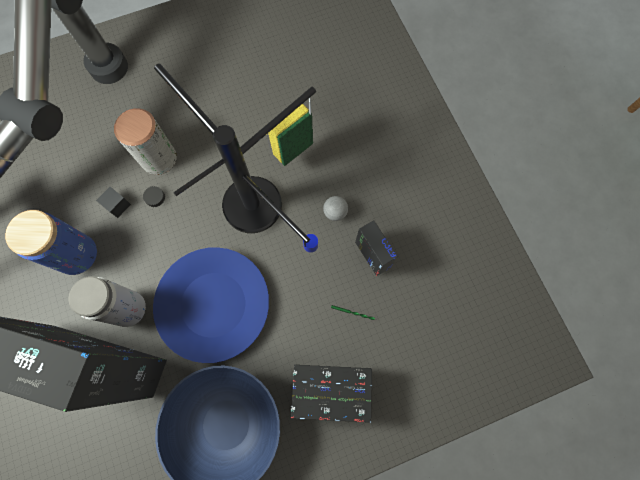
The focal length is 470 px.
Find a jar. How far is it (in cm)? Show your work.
Location: (50, 242)
Edge pixels: (9, 225), (94, 259)
Span in the image = √((94 - 9)² + (259 - 225)²) = 92 px
Actual span ≈ 14.2 cm
Distance = focal length · actual span / span in the image = 470 · 14.2 / 92 = 72.5 cm
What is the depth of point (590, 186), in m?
1.66
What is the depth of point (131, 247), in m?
0.81
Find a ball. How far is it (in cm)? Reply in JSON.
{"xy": [335, 208], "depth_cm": 78.4}
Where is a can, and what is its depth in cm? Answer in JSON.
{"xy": [145, 141], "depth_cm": 73.3}
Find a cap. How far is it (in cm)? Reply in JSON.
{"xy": [154, 196], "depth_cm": 82.1}
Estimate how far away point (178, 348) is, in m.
0.74
